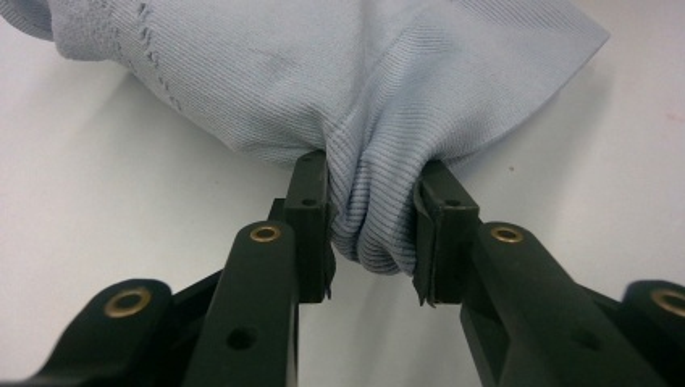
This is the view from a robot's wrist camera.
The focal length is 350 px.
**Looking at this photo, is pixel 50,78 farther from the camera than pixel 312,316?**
yes

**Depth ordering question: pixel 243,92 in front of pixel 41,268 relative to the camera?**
yes

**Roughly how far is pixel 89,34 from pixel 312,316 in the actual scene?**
125 mm

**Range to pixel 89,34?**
118 mm

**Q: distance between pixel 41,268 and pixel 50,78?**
144 mm

